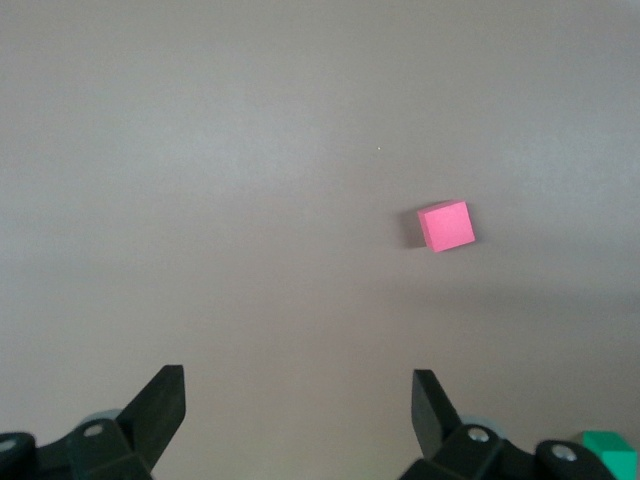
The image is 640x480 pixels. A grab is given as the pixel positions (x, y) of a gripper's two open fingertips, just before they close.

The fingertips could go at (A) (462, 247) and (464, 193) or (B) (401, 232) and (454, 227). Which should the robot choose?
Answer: A

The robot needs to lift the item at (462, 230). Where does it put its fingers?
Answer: [[417, 233], [471, 216]]

